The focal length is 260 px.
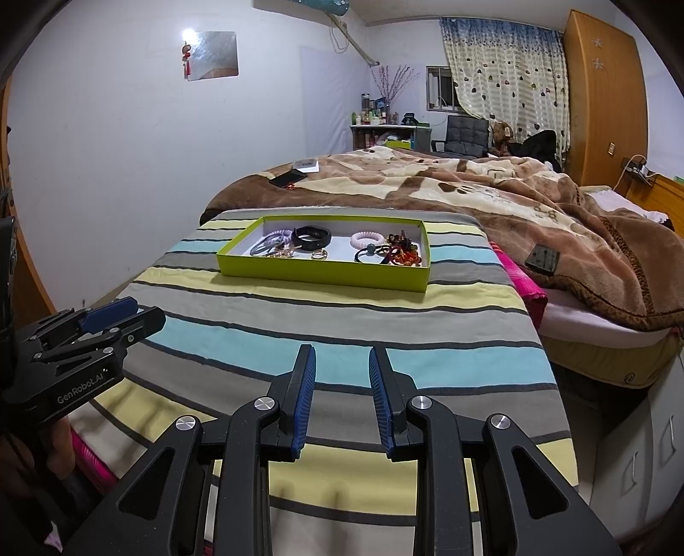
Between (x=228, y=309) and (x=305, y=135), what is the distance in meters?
2.172

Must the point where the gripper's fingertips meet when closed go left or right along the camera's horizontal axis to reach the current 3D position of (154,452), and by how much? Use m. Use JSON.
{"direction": "left", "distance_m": 0.054}

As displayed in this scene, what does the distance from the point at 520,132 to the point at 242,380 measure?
2.816 m

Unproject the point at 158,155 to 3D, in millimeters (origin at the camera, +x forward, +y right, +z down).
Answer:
(1132, -1068, -777)

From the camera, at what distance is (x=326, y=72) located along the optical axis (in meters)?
1.854

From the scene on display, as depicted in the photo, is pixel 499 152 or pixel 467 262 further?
pixel 499 152

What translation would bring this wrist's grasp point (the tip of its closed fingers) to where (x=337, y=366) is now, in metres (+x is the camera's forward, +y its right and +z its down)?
(0.088, -0.003, 0.030)

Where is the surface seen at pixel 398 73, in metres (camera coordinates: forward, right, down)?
(2.122, 0.634, -2.341)

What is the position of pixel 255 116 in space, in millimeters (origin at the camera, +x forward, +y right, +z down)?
(1553, -614, -1239)

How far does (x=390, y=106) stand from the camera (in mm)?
2377

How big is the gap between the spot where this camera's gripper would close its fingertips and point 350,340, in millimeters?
114

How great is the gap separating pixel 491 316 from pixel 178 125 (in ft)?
5.792

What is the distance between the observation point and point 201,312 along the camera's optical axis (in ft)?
0.933

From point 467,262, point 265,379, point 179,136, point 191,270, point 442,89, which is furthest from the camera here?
point 442,89

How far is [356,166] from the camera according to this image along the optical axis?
1.157 metres

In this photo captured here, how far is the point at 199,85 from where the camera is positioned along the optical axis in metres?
1.109

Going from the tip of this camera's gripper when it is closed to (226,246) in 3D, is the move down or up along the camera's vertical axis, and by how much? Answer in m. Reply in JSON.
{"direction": "up", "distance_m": 0.097}

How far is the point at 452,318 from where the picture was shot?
254 millimetres

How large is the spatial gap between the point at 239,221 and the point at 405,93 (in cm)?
275.5

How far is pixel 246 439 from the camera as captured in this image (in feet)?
0.202

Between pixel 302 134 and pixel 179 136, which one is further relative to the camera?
pixel 302 134

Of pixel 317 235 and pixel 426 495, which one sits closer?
pixel 426 495

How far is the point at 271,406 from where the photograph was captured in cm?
7.7

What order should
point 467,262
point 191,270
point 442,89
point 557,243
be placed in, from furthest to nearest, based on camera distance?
point 442,89, point 557,243, point 191,270, point 467,262

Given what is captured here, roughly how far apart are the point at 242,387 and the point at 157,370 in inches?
3.97

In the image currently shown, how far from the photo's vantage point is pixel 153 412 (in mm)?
167

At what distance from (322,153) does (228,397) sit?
2.457 meters
